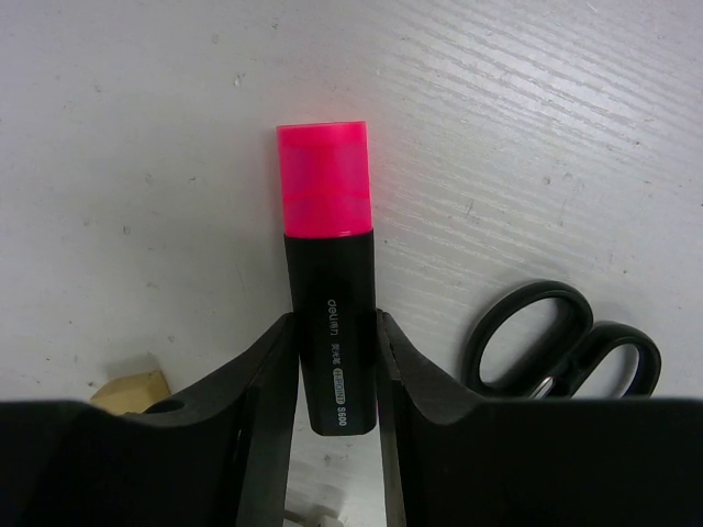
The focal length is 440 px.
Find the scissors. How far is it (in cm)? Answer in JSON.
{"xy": [567, 354], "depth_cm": 14.5}
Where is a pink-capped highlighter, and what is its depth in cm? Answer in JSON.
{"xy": [323, 156], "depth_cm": 11.9}
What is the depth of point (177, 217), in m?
0.142
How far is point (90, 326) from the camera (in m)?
0.153
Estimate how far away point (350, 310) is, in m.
0.134
